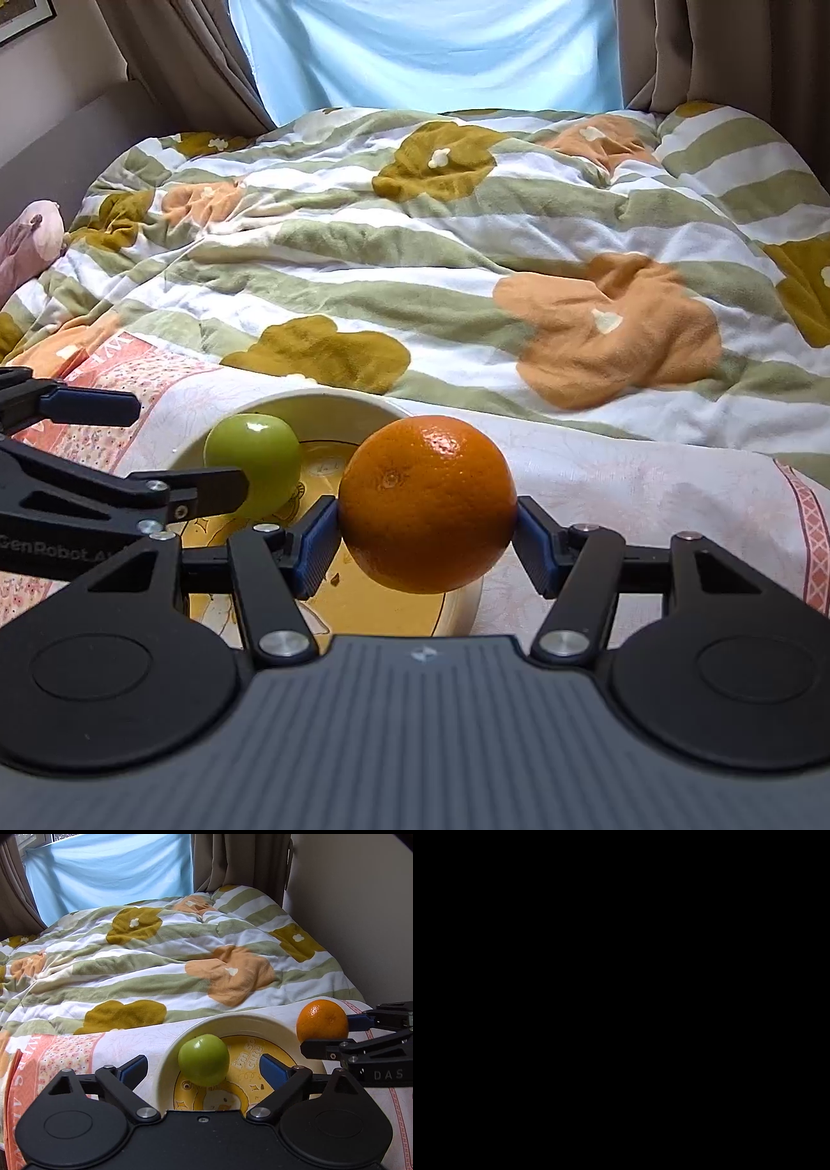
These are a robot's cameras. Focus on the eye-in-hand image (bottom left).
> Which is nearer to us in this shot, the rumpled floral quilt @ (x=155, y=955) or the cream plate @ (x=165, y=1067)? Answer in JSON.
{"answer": "cream plate"}
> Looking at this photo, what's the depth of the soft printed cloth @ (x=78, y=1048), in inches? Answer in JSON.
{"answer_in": 9.8}
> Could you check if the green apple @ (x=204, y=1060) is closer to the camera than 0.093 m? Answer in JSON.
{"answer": false}
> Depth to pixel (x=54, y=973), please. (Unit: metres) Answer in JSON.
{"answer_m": 0.578}
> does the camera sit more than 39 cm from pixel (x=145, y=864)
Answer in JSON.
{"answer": true}
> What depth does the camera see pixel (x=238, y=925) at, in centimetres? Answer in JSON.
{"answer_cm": 68.6}
